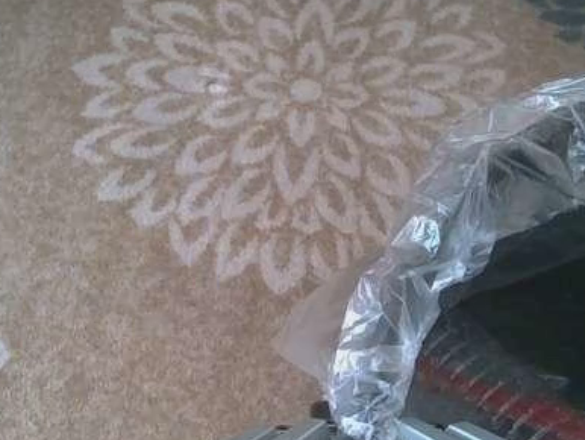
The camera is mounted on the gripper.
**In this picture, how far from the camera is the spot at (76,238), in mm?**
The depth is 523 mm.

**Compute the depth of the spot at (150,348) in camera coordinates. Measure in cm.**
The depth is 47.8 cm.

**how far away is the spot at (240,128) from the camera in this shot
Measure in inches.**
Somewhere near 23.1 in.

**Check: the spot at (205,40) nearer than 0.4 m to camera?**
no

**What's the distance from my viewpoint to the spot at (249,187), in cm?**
I'd say 55.5 cm.

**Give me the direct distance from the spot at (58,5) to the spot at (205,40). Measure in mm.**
Somewhere around 160 mm.

